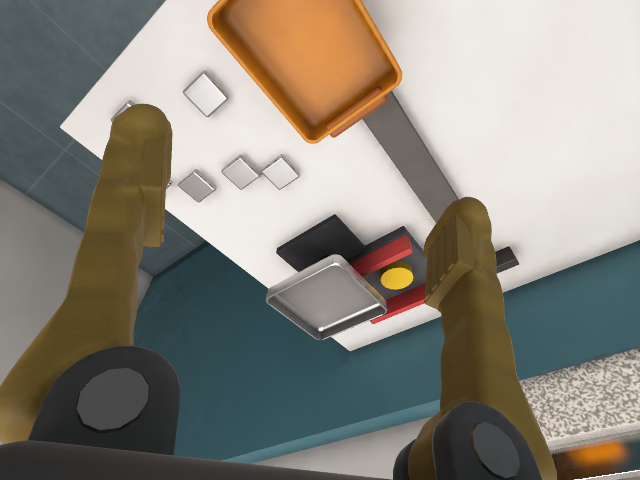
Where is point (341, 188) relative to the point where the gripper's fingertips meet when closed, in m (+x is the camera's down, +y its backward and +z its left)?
(-0.047, -0.330, -0.030)

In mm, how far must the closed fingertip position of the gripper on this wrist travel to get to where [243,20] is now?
229

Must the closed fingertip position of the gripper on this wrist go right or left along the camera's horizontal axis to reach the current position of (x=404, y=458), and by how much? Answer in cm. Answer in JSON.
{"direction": "right", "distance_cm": 2.0}

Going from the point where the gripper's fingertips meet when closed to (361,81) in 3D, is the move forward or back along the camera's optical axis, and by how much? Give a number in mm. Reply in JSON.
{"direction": "forward", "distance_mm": 185}

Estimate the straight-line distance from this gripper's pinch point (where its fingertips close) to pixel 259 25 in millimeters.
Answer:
226

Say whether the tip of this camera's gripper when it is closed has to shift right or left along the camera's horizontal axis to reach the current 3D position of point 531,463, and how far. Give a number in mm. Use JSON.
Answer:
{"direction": "right", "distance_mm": 40}

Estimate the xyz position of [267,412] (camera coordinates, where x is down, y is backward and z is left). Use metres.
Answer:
(0.371, -0.764, 0.113)

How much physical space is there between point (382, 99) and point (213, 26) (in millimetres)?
143

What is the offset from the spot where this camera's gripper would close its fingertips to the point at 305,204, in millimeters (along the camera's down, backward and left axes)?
(-28, -348, 17)

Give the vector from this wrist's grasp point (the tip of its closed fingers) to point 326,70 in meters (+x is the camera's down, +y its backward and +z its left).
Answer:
(-0.129, -0.179, -0.008)

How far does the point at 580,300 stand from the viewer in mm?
514

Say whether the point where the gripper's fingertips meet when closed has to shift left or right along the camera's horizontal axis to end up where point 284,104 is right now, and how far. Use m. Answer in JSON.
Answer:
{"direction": "left", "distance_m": 0.029}

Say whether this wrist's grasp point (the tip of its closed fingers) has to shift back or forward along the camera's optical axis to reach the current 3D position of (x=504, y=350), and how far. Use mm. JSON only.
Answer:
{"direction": "back", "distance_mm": 48}

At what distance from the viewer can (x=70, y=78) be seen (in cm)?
120.8

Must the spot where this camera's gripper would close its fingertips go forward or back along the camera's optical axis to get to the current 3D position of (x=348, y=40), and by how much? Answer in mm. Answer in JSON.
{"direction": "forward", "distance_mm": 163}

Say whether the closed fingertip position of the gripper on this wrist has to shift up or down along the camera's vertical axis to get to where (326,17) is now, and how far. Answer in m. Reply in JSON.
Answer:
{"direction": "up", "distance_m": 0.159}

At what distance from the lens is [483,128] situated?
0.407 metres

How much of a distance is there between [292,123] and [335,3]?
9.7cm

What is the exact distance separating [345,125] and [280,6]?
10.5cm

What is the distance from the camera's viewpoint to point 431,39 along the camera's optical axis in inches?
13.71
